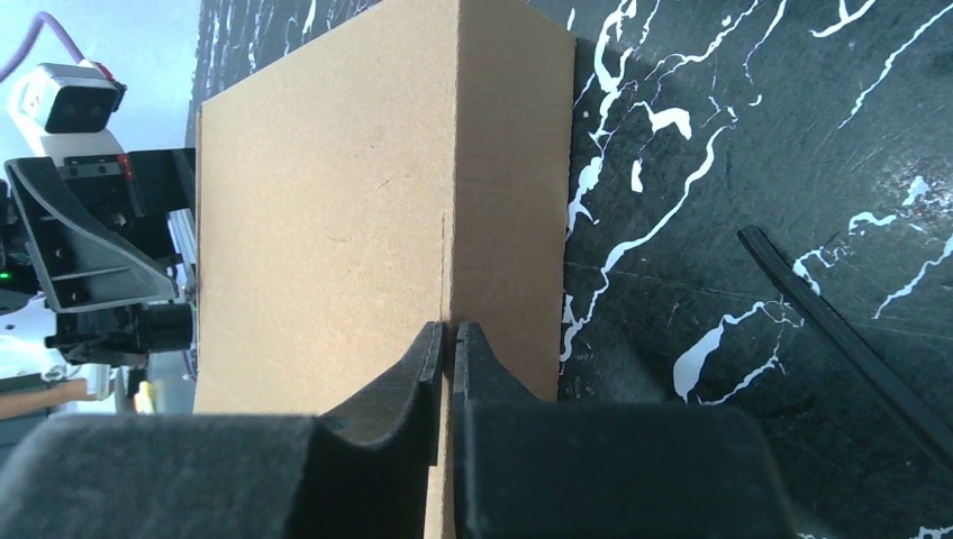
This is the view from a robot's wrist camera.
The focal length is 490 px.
**If arms enter from the left and right edges of the photo and the nearer arm always does the grasp, should the right arm take the thin black strip @ <843, 327>?
(A) no (B) yes**
(B) yes

**For someone standing in front of the camera and facing it, is the thin black strip @ <843, 327> to their left or right?
(A) right (B) left**
(B) left

